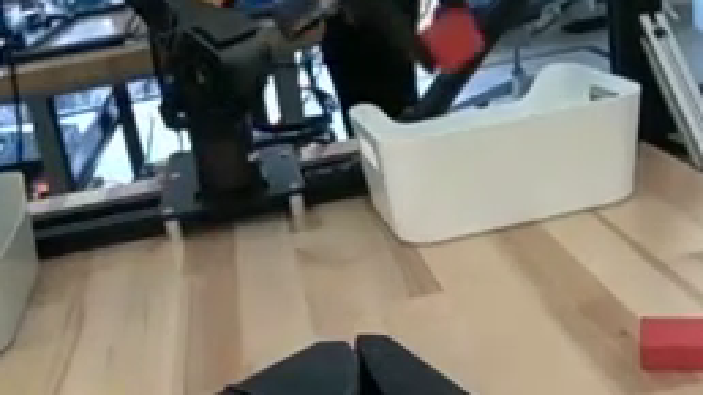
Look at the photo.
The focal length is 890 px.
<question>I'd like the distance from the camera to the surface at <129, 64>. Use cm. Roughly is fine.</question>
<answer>194 centimeters</answer>
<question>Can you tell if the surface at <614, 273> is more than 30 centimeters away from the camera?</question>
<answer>Yes</answer>
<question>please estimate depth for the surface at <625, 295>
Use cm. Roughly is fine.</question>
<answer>53 centimeters</answer>
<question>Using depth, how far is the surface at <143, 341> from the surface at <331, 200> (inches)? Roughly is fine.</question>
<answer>10 inches</answer>
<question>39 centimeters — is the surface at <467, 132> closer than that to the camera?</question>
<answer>No</answer>
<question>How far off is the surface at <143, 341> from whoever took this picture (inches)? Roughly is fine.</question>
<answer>22 inches</answer>
